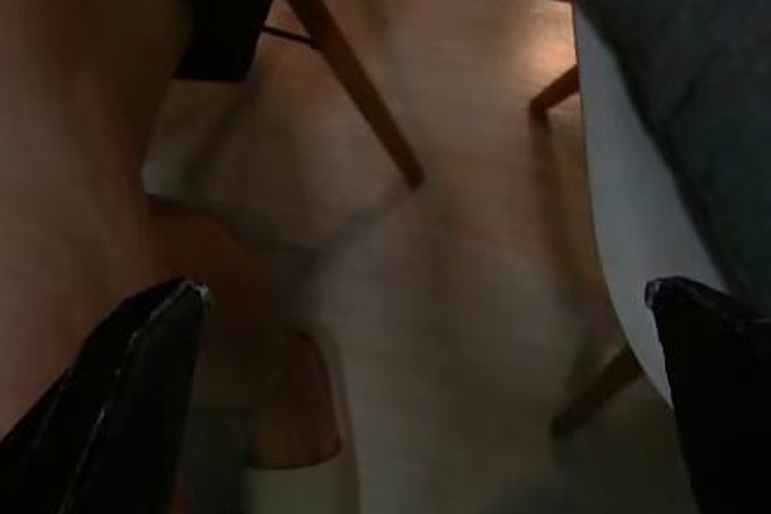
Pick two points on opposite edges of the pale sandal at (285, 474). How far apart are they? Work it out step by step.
Real size ≈ 10.6 cm
Endpoints: (247, 474), (357, 474)
Apparent size = 357 − 247 = 110 px
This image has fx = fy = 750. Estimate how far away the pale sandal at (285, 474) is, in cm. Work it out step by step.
Distance from the camera = focal length × real size / apparent size = 750 × 10.6 / 110 = 72.3 cm
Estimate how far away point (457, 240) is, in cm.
82.1
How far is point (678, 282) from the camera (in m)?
0.107
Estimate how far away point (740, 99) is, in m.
0.288
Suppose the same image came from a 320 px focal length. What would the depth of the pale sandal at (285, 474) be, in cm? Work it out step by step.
Distance from the camera = focal length × real size / apparent size = 320 × 10.6 / 110 = 30.8 cm
